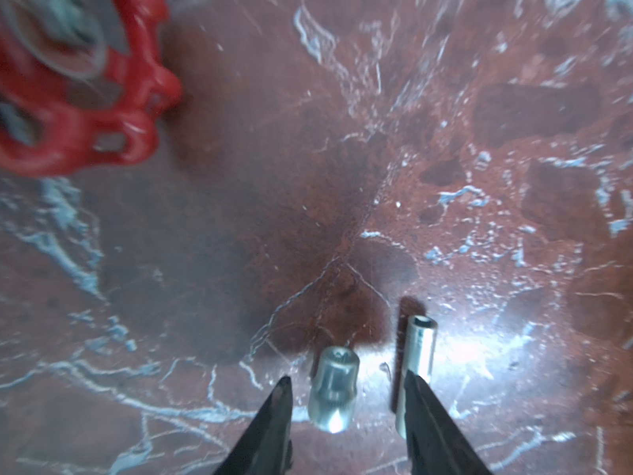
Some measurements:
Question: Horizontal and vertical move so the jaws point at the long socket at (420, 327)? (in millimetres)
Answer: right by 27 and up by 13

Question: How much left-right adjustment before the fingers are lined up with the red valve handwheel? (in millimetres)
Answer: left by 59

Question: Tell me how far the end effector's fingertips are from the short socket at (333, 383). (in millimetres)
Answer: 7

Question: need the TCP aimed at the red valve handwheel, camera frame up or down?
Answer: up

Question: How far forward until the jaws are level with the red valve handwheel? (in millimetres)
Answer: 24

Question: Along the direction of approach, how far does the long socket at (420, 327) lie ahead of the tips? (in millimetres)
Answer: 15

